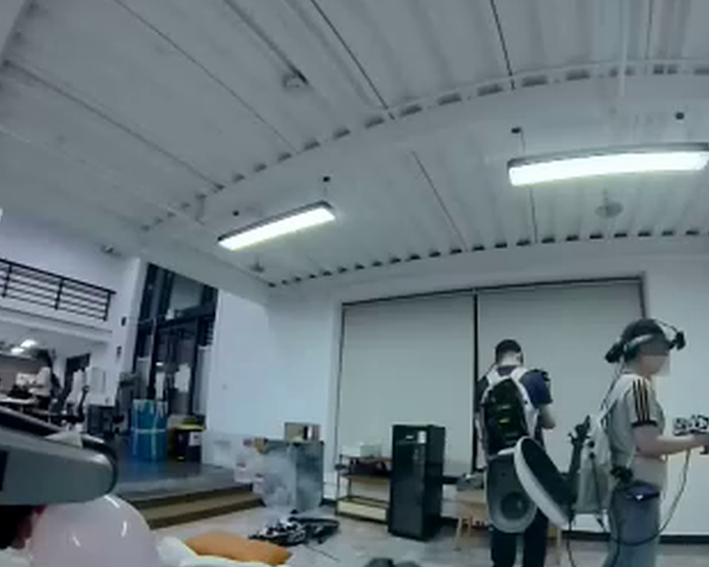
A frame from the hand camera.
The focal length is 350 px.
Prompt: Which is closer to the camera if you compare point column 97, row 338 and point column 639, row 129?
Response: Point column 639, row 129.

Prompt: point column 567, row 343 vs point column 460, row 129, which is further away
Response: Point column 567, row 343.

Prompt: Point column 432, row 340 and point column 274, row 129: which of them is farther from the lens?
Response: Point column 432, row 340.

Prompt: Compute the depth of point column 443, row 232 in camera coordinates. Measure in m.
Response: Approximately 3.54 metres.

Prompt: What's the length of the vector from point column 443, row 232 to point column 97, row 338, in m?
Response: Approximately 8.18 metres.

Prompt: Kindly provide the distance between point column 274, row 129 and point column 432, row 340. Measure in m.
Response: Approximately 2.74 metres.

